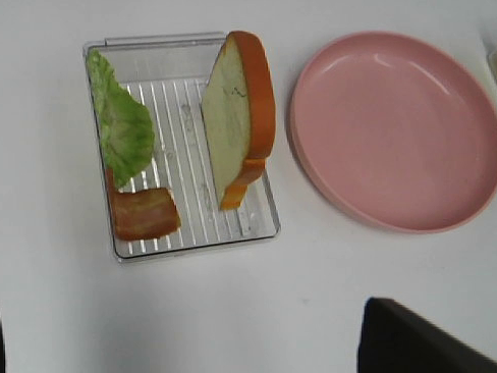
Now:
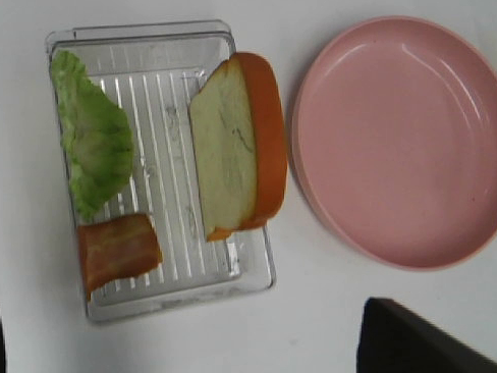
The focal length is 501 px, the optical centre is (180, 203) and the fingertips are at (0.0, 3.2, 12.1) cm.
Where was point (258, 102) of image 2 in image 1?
[248, 57]
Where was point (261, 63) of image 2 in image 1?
[250, 34]
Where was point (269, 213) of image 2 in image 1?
[265, 151]
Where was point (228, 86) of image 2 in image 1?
[227, 59]
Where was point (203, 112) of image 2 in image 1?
[211, 98]
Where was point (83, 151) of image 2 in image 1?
[112, 135]
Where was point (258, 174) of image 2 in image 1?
[251, 112]
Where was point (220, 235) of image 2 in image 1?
[231, 201]
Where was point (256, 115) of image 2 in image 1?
[246, 66]
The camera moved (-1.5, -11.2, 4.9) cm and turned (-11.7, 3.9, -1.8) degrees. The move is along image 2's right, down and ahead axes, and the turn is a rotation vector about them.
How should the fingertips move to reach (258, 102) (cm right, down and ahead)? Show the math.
In image 1: (248, 57)
Lens distortion: small
With the camera's turn undone = (248, 57) rotated by (11.7, -3.9, 1.8) degrees = (224, -59)
Parallax in y = -59 − 102 = -161 px
Pixels from centre = -59 − 203 = -262 px
Depth = (focal length × move down − pixels from centre × move ahead) ÷ parallax = (501 × (-11.2) − (-262) × 4.9) ÷ (-161) = (-5611.2 − (-1283.8)) ÷ (-161) = -4327.4 ÷ (-161) = 26.9 cm
Right of the camera = (x − centre x) × depth ÷ focal length = (258 − 180) × 26.9 ÷ 501 = 4.2 cm
Down from the camera = (y − centre y) × depth ÷ focal length = (102 − 203) × 26.9 ÷ 501 = -5.4 cm
From the fingertips = (right, down, depth) − fingertips = (4.2, -5.4, 26.9) − (0.0, 3.2, 12.1) = (4.2, -8.6, 14.8) cm
If I closed now, would that point be between the fingertips? no
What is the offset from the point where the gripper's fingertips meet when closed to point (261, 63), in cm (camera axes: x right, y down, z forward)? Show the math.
In image 1: (250, 34)
Lens distortion: small
With the camera's turn undone = (250, 34) rotated by (11.7, -3.9, 1.8) degrees = (228, -86)
Parallax in y = -86 − 63 = -149 px
Pixels from centre = -86 − 203 = -289 px
Depth = (focal length × move down − pixels from centre × move ahead) ÷ parallax = (501 × (-11.2) − (-289) × 4.9) ÷ (-149) = (-5611.2 − (-1416.1)) ÷ (-149) = -4195.1 ÷ (-149) = 28.2 cm
Right of the camera = (x − centre x) × depth ÷ focal length = (261 − 180) × 28.2 ÷ 501 = 4.6 cm
Down from the camera = (y − centre y) × depth ÷ focal length = (63 − 203) × 28.2 ÷ 501 = -7.9 cm
From the fingertips = (right, down, depth) − fingertips = (4.6, -7.9, 28.2) − (0.0, 3.2, 12.1) = (4.6, -11.1, 16.1) cm
If I closed now, would that point be between the fingertips? no
